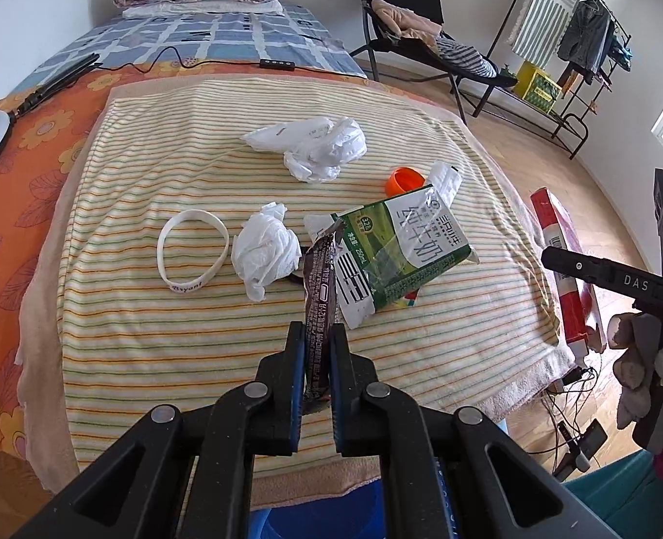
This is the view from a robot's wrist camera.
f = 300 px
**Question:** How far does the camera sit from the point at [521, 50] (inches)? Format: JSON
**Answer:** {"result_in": 48.1}

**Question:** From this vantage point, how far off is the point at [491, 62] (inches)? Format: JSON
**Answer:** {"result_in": 51.8}

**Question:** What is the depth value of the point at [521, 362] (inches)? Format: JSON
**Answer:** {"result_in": 10.1}

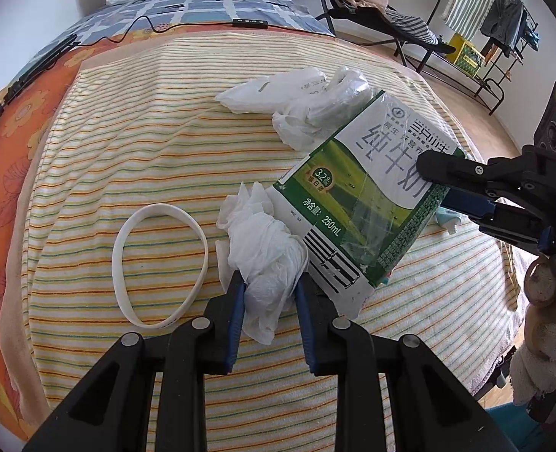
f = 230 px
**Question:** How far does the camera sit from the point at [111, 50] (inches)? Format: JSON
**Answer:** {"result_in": 8.3}

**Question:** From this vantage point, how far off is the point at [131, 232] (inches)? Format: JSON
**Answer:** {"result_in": 5.0}

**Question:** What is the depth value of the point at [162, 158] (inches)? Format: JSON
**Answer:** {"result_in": 5.9}

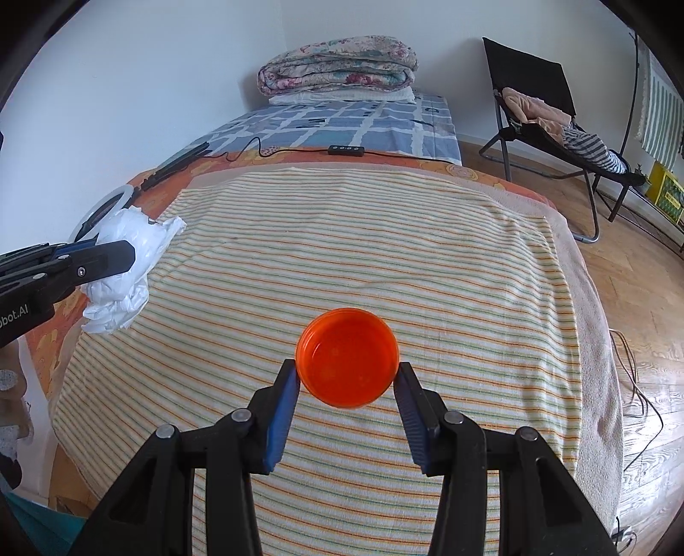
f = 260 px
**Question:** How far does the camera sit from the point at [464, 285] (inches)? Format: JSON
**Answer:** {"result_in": 8.9}

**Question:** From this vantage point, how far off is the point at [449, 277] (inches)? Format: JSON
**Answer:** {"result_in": 9.1}

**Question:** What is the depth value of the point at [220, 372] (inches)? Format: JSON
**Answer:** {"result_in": 7.5}

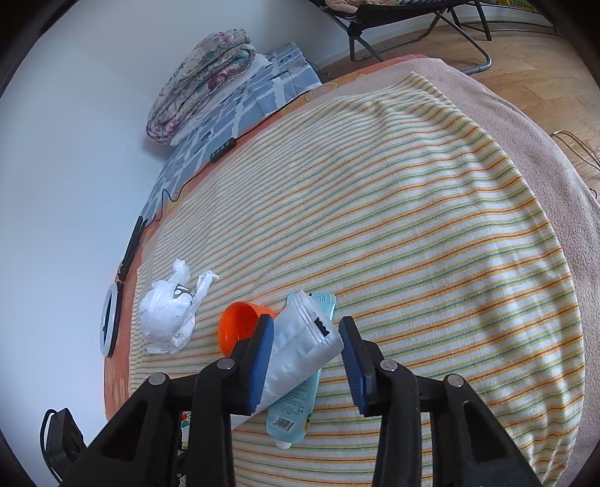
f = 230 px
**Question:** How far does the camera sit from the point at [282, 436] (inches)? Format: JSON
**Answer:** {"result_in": 4.3}

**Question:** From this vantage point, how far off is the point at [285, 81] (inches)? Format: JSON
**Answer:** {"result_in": 19.3}

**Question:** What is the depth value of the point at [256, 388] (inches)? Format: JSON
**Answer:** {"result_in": 2.8}

